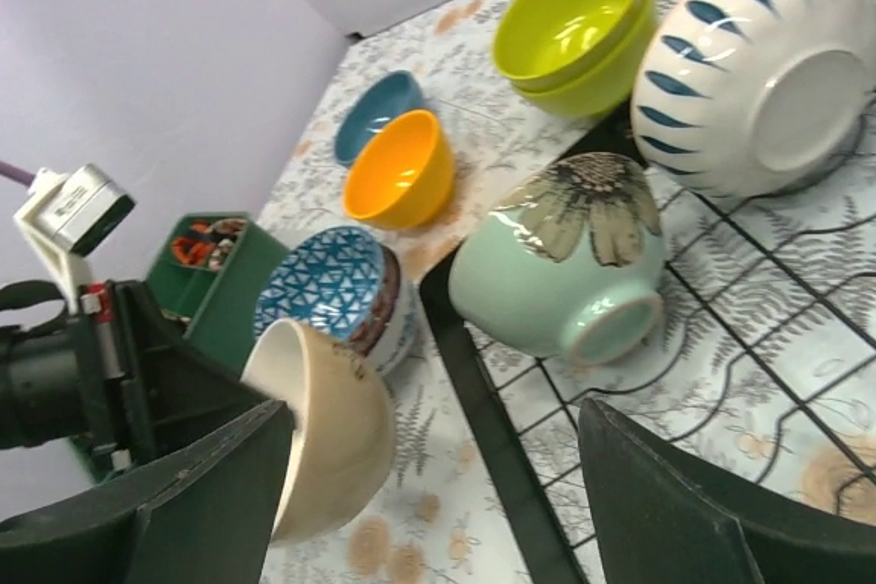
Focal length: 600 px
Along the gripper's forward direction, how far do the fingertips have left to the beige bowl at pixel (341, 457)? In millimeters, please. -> About 49 mm, forward only.
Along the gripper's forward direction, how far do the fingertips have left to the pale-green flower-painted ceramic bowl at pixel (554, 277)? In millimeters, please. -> About 112 mm, forward only.
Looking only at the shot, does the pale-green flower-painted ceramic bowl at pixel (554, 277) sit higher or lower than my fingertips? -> The pale-green flower-painted ceramic bowl at pixel (554, 277) is higher in the shot.
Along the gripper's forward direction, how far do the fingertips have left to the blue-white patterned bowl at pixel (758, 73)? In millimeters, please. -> About 161 mm, forward only.
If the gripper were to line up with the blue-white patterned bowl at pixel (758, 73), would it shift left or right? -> It's right for the blue-white patterned bowl at pixel (758, 73).
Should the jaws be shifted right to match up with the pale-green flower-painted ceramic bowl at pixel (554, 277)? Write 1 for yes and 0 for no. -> 1
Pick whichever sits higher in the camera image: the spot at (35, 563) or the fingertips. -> In the camera image, the fingertips appear higher than the spot at (35, 563).
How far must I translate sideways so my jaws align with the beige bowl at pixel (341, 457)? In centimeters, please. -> I'd say 4.2 cm left.
